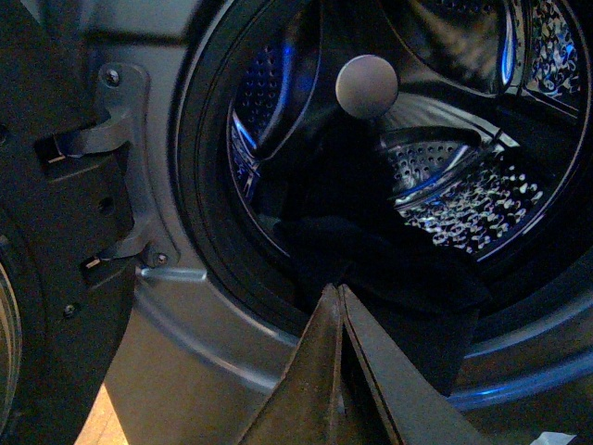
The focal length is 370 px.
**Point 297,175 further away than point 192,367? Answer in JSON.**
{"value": true}

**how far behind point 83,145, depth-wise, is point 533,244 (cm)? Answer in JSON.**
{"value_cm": 14.4}

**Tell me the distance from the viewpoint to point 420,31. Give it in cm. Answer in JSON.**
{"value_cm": 60.3}

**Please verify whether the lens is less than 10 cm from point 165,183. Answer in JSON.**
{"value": false}

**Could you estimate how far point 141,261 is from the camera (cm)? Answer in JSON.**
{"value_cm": 30.7}

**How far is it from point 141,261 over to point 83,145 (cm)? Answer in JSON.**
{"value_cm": 11.6}

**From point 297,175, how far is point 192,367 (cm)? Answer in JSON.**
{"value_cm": 43.6}

